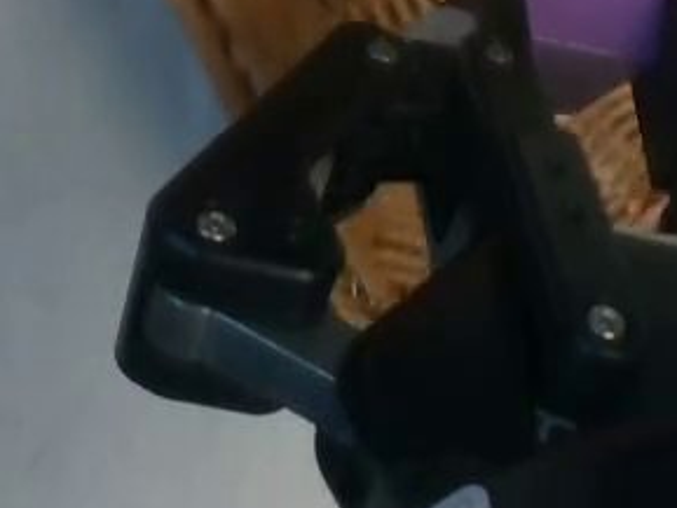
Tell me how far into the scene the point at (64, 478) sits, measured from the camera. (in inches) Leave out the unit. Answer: 17.0
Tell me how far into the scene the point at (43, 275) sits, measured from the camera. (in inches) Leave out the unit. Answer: 15.6
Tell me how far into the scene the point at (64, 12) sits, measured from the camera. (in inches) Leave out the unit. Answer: 14.2
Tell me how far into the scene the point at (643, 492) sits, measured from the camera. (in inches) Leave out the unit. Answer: 4.5
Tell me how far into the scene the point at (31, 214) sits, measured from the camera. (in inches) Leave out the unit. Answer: 15.2
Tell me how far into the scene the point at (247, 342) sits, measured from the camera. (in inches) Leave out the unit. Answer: 6.1
